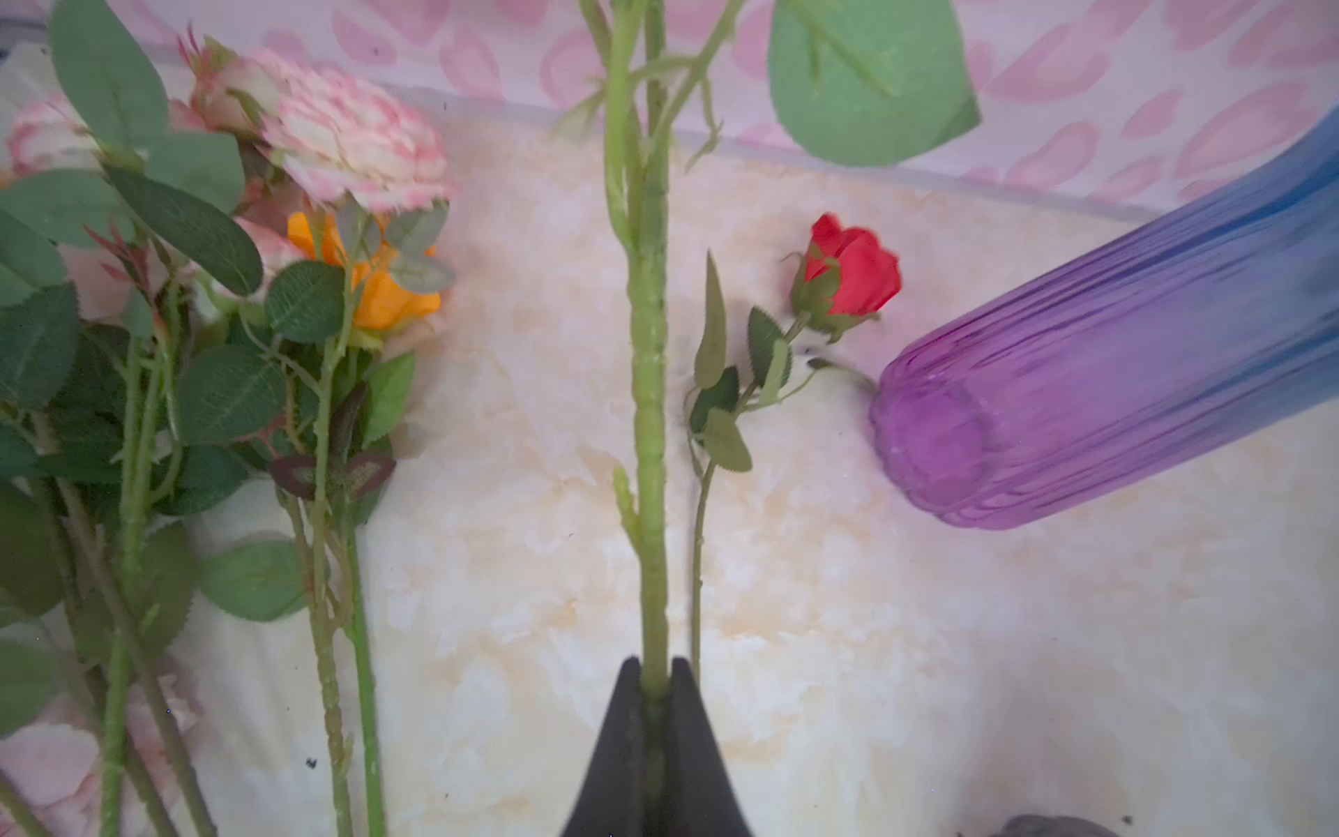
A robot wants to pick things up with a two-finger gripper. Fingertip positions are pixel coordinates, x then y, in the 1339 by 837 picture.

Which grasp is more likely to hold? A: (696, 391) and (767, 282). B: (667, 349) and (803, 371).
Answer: B

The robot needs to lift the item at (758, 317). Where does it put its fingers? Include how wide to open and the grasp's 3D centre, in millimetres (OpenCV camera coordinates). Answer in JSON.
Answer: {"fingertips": [[679, 369], [794, 384]], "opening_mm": 64, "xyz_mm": [46, -21, 254]}

